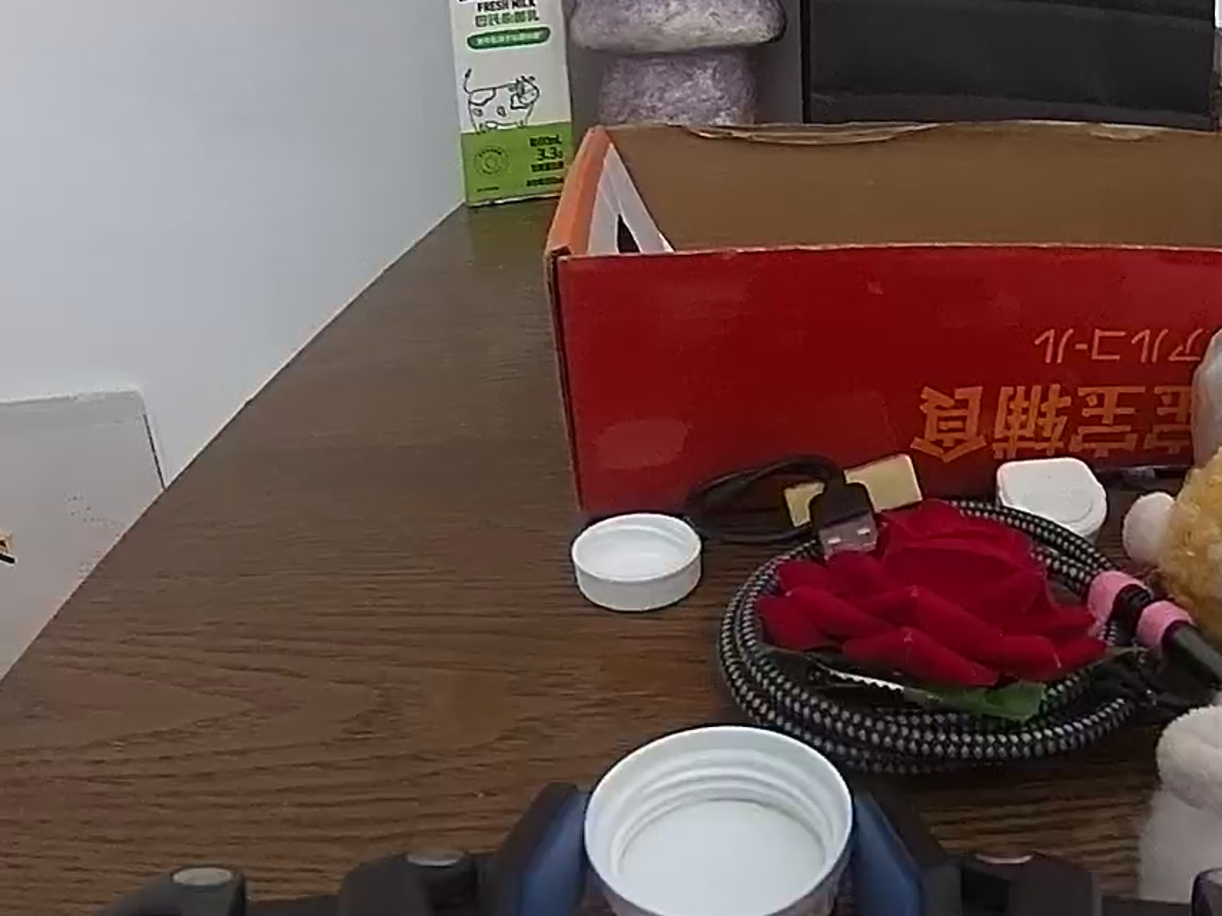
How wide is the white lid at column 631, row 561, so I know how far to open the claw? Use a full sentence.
To fit around the white lid at column 631, row 561, the fingers should spread 1.2 in.

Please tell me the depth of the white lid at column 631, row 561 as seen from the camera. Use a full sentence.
In camera coordinates, the white lid at column 631, row 561 has a depth of 9.7 in.

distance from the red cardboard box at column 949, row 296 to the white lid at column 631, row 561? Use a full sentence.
The red cardboard box at column 949, row 296 and the white lid at column 631, row 561 sit about 3.9 in from each other.

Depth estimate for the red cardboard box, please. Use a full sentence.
The z-distance from the camera to the red cardboard box is 9.7 in.

